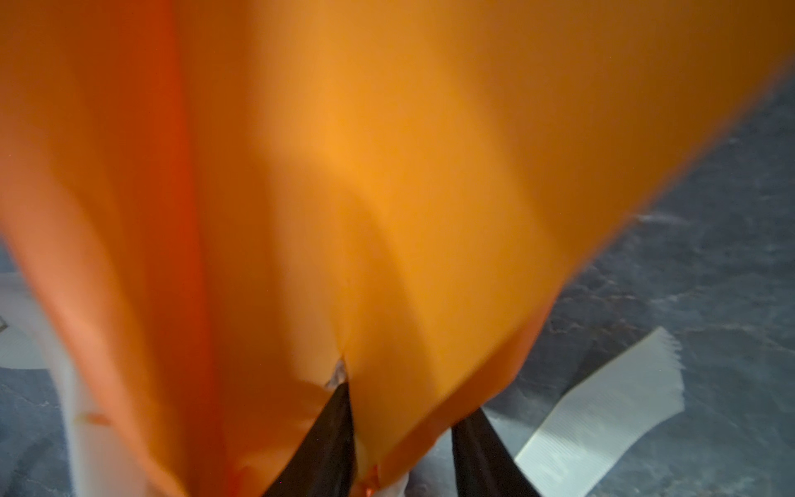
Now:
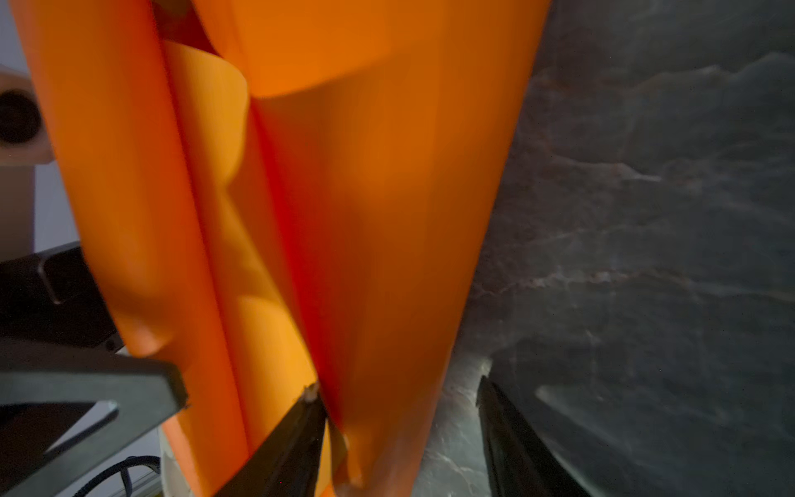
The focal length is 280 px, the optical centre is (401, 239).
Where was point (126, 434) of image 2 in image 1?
moved
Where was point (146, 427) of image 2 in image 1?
moved
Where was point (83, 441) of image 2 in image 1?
moved
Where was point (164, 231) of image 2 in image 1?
moved
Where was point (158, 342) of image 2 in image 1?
moved
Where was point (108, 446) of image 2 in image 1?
moved
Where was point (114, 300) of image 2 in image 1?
moved
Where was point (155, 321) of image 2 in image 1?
moved
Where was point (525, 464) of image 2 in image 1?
on the gripper
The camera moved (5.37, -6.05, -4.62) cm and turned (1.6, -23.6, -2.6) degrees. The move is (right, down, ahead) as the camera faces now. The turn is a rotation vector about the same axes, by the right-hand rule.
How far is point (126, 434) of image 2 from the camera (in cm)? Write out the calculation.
Same point in image 1: it moved, so can't triangulate
Estimated depth ~ 8.4 cm
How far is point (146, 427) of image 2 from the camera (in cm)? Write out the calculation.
Same point in image 1: it moved, so can't triangulate
Estimated depth ~ 8.5 cm
